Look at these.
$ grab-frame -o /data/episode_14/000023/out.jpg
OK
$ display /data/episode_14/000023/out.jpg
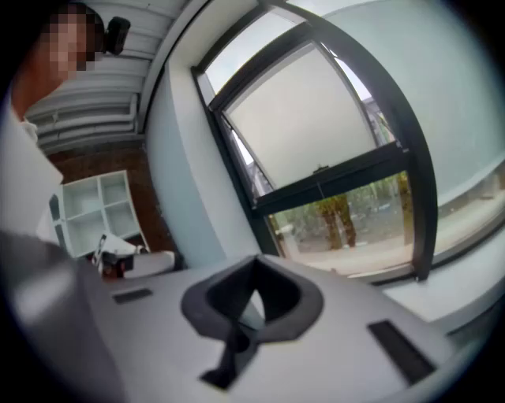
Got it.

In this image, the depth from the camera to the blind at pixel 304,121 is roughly 25.4 inches.
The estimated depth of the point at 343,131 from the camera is 22.4 inches.
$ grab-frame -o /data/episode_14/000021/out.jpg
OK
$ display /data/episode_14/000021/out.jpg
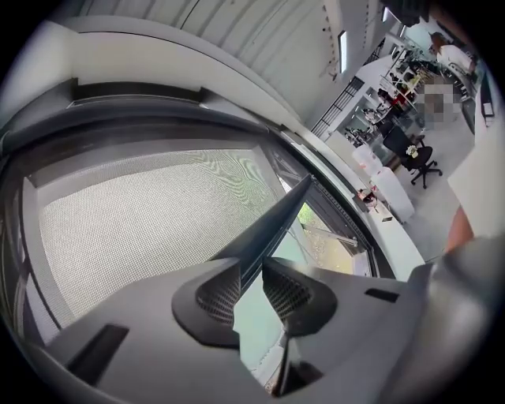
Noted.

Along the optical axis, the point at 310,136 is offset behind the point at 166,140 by 92.4 inches.
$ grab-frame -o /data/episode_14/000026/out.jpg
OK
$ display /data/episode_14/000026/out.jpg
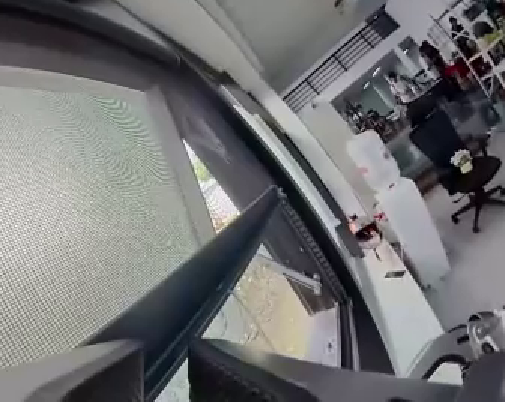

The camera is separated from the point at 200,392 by 3.1 inches.
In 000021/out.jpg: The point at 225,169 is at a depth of 16.1 inches.
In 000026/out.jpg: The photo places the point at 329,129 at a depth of 117.4 inches.
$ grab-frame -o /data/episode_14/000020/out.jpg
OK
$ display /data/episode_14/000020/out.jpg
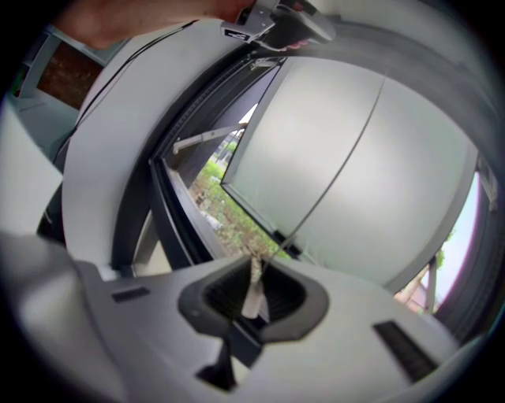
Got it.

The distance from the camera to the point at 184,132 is 12.4 inches.
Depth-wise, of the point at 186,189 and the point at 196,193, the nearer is the point at 186,189.
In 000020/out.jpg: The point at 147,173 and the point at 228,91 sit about 15.0 inches from each other.
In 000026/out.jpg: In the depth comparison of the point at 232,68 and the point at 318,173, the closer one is the point at 232,68.
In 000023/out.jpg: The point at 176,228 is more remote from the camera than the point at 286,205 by 15.2 inches.
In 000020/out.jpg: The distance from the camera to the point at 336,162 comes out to 12.4 inches.
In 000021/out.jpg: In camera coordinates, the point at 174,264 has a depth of 8.3 inches.
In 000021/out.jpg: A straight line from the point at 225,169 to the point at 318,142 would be 119.2 inches long.
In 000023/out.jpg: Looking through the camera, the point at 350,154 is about 24.1 inches away.
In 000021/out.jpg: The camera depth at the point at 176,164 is 11.3 inches.
